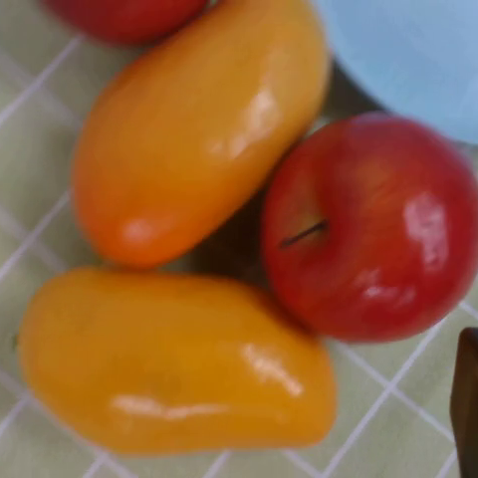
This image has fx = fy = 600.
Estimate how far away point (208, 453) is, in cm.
26.1
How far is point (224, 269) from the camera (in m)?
0.263
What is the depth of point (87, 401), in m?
0.205
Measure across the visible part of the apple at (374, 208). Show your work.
Real size ≈ 8.2 cm
Endpoints: (374, 113), (374, 342)
Size in pixels = 342 - 113 = 229 px
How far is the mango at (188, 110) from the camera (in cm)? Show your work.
Real size ≈ 6.4 cm
Endpoints: (139, 58), (259, 186)
Size in pixels = √((259 - 139)² + (186 - 58)²) = 175 px
Depth = focal length × real size / size in pixels = 600 × 6.4 / 175 = 21.9 cm
